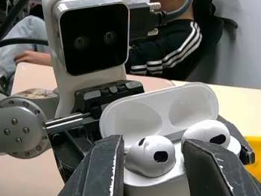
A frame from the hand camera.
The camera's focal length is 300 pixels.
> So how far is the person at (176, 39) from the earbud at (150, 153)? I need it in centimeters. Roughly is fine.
That's roughly 91 centimeters.
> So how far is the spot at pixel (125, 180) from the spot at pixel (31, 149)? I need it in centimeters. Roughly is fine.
That's roughly 17 centimeters.
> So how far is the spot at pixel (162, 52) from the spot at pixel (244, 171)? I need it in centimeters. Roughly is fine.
That's roughly 91 centimeters.
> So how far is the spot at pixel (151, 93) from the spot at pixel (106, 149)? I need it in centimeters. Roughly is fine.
That's roughly 5 centimeters.
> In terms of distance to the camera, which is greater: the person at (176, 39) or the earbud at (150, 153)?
I think the person.
